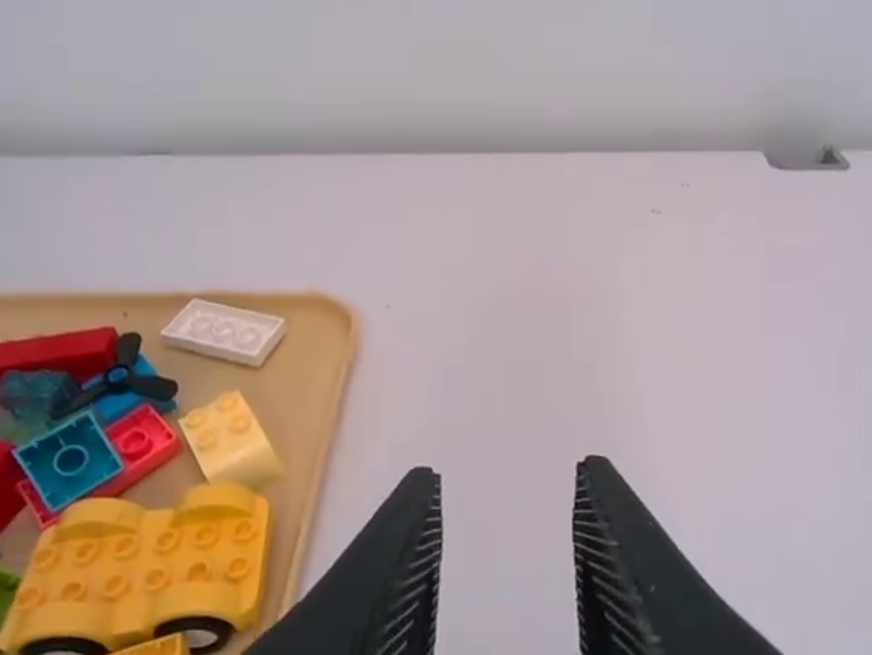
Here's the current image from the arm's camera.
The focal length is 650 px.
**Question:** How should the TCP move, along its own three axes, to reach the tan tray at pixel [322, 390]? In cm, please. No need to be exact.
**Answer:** Left by 10 cm; down by 15 cm; forward by 22 cm

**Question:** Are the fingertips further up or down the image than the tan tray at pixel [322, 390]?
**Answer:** Down

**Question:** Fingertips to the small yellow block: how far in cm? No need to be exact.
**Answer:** 26 cm

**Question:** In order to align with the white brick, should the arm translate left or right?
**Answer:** Left

